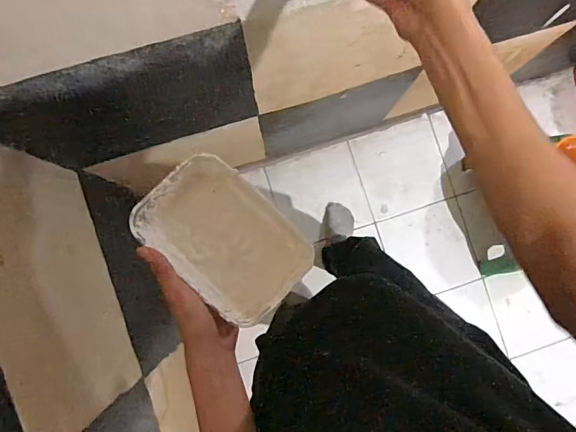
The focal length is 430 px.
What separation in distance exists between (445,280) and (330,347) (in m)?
1.074

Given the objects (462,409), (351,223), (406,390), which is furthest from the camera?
(351,223)

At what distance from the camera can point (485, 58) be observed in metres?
0.357

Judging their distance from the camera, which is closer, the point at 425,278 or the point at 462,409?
the point at 462,409

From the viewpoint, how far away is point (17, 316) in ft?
1.976

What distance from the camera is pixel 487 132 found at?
0.368m

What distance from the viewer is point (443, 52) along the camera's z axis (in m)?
0.371

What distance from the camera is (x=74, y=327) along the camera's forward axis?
0.729 metres

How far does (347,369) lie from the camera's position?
52.0 centimetres

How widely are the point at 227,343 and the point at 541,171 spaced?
1.112ft

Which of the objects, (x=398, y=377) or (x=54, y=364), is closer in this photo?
(x=398, y=377)

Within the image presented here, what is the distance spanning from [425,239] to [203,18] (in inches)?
45.07

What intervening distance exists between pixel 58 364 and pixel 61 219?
0.266 metres

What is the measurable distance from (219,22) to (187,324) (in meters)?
0.373

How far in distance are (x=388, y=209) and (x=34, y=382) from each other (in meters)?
1.185

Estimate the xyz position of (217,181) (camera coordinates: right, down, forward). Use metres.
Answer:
(-0.074, -0.035, 0.484)

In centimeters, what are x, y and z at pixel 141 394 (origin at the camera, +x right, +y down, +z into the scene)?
(-29.1, 36.3, 88.3)

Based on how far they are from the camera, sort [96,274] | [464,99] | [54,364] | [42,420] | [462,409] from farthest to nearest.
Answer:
[96,274]
[54,364]
[42,420]
[462,409]
[464,99]

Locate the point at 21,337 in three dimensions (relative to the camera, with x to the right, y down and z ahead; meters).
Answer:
(-0.349, 0.162, 0.594)

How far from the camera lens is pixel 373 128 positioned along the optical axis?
147.6 centimetres

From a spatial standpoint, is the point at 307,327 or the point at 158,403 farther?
the point at 158,403

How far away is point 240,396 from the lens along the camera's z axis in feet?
1.492

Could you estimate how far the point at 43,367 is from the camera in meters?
0.614
